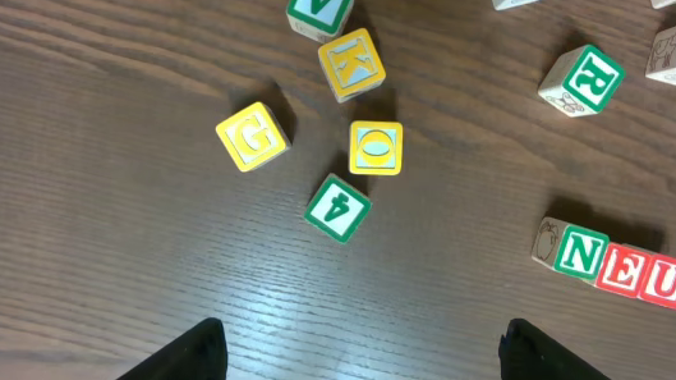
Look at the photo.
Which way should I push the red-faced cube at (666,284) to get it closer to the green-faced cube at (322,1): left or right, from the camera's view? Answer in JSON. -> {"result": "left"}
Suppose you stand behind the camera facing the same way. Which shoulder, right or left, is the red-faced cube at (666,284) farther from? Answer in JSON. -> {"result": "left"}
